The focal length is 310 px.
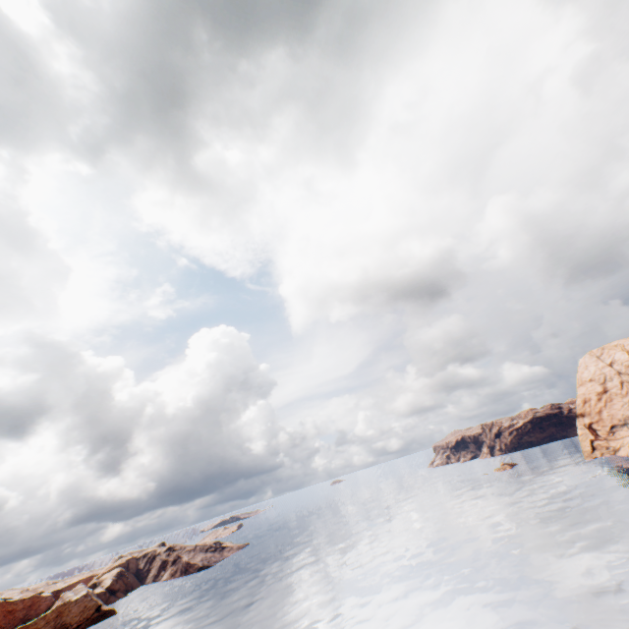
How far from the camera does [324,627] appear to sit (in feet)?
139

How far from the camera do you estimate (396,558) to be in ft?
194

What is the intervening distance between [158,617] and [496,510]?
78.4m

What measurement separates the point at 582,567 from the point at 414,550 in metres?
30.7

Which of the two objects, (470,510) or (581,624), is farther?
(470,510)

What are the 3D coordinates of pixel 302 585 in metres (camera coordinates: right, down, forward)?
(-2.39, 52.68, 61.19)

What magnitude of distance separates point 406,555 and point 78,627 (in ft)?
279

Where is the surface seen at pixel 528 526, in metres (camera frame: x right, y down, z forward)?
(37.13, 36.79, 54.62)

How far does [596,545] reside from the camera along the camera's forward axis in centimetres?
4106

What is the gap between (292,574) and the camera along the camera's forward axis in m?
69.9

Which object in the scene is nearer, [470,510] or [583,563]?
[583,563]

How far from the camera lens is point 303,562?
252ft

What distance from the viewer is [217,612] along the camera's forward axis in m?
61.1

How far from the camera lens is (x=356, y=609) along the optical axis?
44.6 m

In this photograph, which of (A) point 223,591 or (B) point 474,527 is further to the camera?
(A) point 223,591

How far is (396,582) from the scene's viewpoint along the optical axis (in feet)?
161

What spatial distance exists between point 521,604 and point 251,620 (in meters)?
42.5

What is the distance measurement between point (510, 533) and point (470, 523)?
13363mm

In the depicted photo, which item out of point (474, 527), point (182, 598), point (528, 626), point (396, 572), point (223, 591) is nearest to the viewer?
point (528, 626)

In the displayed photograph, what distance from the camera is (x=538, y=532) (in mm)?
51000

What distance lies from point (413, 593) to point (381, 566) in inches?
611

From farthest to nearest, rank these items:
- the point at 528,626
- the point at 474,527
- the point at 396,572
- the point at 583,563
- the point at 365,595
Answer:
the point at 474,527
the point at 396,572
the point at 365,595
the point at 583,563
the point at 528,626

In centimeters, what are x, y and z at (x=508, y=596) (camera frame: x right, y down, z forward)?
(2239, 3248, 3628)
